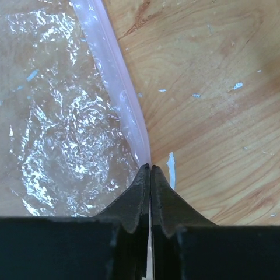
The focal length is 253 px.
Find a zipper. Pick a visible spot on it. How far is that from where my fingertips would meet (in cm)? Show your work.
Where the fingertips would meet: pixel (150, 172), depth ≈ 14.9 cm
Zipper: pixel (119, 76), depth ≈ 15.1 cm
Forward = object depth - fingertip depth = 15.1 - 14.9 = 0.2 cm
Right of the fingertips ≈ -1.9 cm
Down from the fingertips ≈ -5.7 cm
Straight-line distance = √(forward² + right² + down²) = √(0.2² + (-1.9)² + (-5.7)²) = 6.0 cm
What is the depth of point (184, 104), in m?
0.157
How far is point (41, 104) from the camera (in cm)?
15.4
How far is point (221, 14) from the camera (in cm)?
14.7
